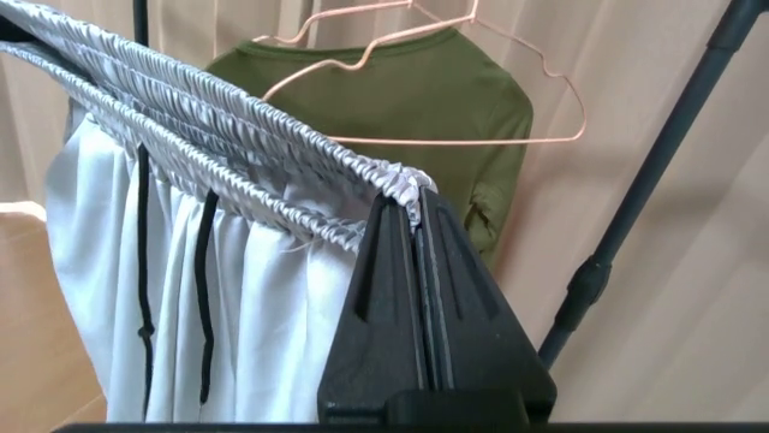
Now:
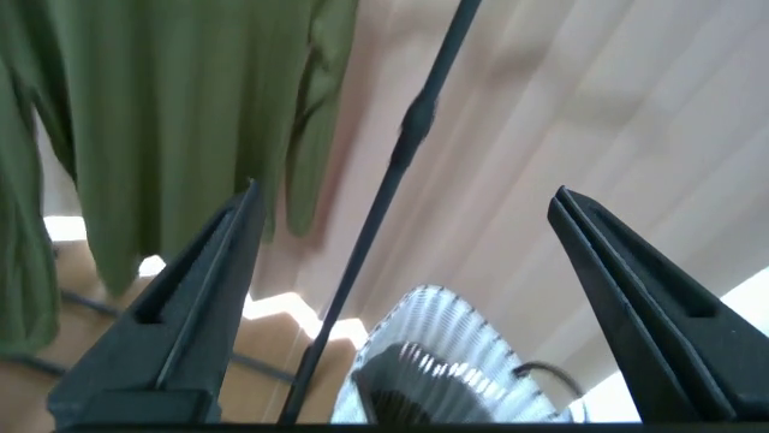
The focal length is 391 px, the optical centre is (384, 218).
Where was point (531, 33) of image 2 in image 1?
[701, 176]
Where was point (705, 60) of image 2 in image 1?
out of view
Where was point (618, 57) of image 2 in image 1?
out of view
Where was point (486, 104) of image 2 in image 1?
[649, 245]
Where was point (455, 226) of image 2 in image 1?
[615, 372]
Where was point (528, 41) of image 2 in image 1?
[698, 184]
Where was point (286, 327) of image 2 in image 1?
out of view
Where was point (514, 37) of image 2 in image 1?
[681, 181]
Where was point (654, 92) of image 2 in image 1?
out of view
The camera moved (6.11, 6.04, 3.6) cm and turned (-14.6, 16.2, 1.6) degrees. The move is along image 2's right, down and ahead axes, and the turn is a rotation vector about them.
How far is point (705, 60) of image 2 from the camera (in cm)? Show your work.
Same point in image 1: out of view, so can't triangulate
Estimated depth ≈ 61.7 cm
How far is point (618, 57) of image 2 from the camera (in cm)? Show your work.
Same point in image 1: out of view, so can't triangulate
Estimated depth ≈ 62.1 cm
